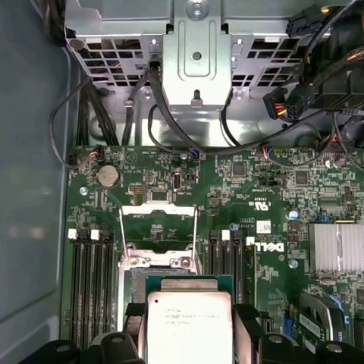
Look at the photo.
Question: Ranking point column 343, row 111 and the metal drive cage at column 197, row 42 by distance from the camera, which comes out farther?
Answer: point column 343, row 111

Question: At what distance from the camera does the cpu cover at column 156, row 208 appear? Give it in cm.
Answer: 28.0

Question: 50 centimeters — is the finned heatsink at column 338, row 247 closer than that to the camera?
Answer: Yes.

